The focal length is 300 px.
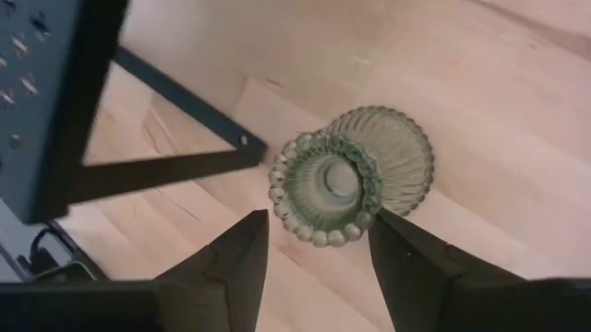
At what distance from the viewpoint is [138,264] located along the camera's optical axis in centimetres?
27.2

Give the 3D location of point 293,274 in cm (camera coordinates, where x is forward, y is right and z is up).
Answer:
(20.5, 0.0, -7.3)

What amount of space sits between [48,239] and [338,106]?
1.138 feet

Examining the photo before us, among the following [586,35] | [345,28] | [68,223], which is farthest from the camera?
[68,223]

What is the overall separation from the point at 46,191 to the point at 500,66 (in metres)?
0.194

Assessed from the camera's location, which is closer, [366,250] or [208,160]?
[208,160]

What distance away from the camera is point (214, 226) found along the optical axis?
0.230 m

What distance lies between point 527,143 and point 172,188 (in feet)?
0.782

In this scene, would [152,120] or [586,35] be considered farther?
[152,120]

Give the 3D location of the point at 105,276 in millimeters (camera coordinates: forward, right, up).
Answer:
(293, -186, -108)

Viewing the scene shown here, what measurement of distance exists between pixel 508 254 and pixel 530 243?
11mm

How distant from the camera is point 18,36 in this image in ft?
0.251

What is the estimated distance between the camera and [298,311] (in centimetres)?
20.7

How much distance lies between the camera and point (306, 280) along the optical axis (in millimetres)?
202

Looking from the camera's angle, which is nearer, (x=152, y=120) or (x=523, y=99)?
(x=523, y=99)

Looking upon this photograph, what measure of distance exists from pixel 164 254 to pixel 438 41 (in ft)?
0.836

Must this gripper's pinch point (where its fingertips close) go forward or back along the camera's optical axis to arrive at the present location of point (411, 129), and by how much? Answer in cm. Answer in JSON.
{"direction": "forward", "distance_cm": 5.5}

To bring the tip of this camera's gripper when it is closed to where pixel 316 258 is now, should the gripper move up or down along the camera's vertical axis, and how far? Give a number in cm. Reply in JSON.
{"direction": "down", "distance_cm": 4.2}

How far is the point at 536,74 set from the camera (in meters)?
0.142

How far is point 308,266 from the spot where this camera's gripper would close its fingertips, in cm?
10.3

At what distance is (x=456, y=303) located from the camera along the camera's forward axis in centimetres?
5.7

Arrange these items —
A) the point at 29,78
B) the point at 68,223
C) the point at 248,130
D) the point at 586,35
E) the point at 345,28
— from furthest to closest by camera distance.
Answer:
the point at 68,223, the point at 248,130, the point at 345,28, the point at 586,35, the point at 29,78

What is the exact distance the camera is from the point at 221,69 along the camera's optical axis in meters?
0.214

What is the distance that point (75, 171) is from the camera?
0.295 ft

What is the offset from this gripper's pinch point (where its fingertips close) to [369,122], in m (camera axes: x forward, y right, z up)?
(0.061, 0.033, 0.044)

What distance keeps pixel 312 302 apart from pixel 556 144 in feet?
0.537

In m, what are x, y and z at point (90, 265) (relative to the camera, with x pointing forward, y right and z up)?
(0.297, -0.203, -0.098)
